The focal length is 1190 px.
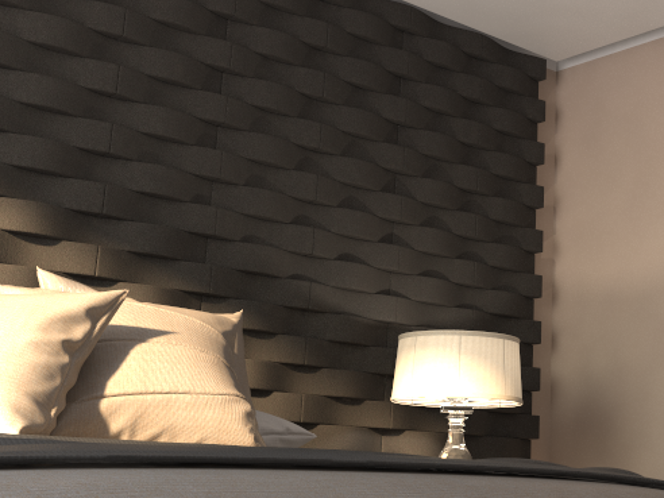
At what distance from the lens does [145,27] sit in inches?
161

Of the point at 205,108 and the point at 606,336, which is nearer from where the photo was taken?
the point at 205,108

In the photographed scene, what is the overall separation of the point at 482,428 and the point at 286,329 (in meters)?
0.99

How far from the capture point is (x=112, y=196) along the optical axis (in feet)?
12.9

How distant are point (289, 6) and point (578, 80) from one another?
154cm

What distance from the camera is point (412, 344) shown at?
4.11 m

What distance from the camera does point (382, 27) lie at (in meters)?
4.72

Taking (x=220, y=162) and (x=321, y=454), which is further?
(x=220, y=162)

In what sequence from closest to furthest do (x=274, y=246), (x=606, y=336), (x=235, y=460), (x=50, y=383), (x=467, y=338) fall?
(x=235, y=460) < (x=50, y=383) < (x=467, y=338) < (x=274, y=246) < (x=606, y=336)

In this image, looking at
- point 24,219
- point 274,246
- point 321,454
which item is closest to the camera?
point 321,454

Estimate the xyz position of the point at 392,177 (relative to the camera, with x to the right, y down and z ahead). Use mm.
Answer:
(236, -281, 4697)

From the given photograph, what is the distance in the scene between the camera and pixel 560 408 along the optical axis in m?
5.09

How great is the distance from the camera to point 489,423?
4825mm

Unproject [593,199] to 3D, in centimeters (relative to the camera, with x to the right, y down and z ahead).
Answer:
(114, -22, 512)

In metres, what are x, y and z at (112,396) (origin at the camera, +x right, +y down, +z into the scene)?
(-0.47, 0.32, 2.73)

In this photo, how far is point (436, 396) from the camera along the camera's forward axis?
157 inches

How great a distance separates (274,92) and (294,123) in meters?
0.14

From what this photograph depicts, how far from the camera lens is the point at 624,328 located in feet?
15.9

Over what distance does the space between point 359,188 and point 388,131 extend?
279 millimetres

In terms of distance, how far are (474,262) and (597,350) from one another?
2.19 ft

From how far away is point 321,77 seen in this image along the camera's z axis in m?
4.50

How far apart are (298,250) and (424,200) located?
651mm

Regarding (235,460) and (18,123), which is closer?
(235,460)
